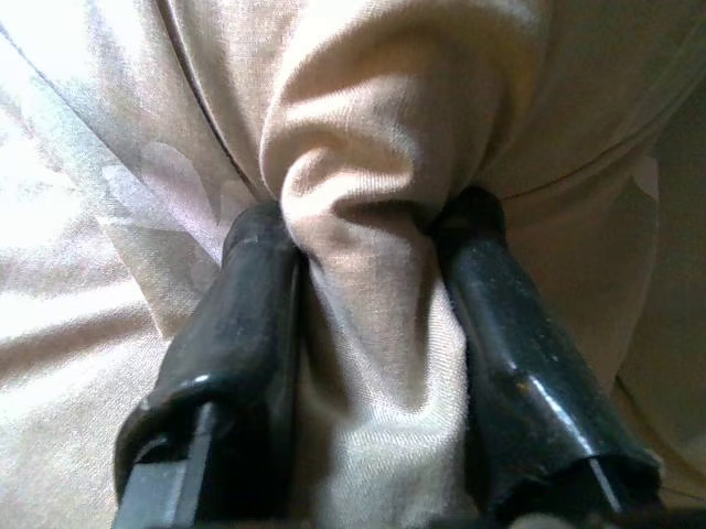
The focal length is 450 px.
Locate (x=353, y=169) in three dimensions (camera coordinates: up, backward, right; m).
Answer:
(0.013, -0.064, 0.000)

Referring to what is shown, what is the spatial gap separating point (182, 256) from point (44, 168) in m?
0.042

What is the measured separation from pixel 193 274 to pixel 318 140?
1.67 inches

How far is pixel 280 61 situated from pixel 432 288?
1.62 inches

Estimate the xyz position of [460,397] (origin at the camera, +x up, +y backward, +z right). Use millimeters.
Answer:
(-19, -60, 14)

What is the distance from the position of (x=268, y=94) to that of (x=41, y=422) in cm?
8.0

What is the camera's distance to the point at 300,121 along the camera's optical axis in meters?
0.064

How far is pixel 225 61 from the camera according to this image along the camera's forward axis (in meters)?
0.075

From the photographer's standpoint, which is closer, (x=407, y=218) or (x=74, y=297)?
(x=407, y=218)

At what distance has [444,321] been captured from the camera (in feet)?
0.215

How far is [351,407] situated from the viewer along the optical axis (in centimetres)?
6.4

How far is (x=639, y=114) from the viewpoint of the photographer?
3.39 inches

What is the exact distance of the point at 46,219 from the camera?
99 mm

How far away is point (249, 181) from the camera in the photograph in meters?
0.087

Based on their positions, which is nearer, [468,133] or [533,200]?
[468,133]

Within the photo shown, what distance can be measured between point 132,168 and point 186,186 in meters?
0.012

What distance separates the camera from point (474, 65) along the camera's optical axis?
61 mm

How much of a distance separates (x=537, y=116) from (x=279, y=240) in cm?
4.7

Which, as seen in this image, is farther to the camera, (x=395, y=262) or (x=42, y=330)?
(x=42, y=330)

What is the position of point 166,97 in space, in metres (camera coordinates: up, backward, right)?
(0.031, -0.084, -0.036)

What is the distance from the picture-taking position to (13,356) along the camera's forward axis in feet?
0.304
